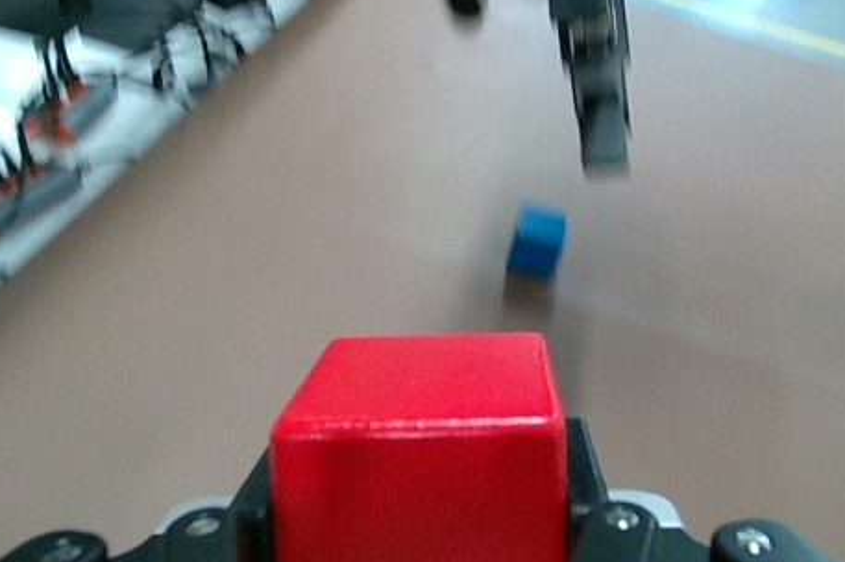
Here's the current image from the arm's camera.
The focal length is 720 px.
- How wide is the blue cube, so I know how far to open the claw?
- Roughly 4.6 centimetres.
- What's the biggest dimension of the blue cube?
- 7.4 centimetres or so.
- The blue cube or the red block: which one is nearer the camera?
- The closer one is the red block.
